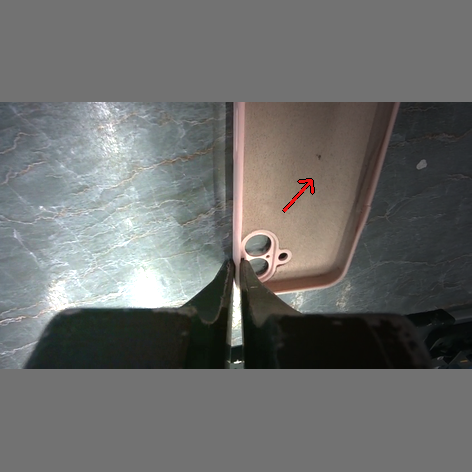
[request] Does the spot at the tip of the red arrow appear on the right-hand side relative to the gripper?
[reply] yes
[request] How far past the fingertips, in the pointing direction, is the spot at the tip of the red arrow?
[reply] 2.8 centimetres
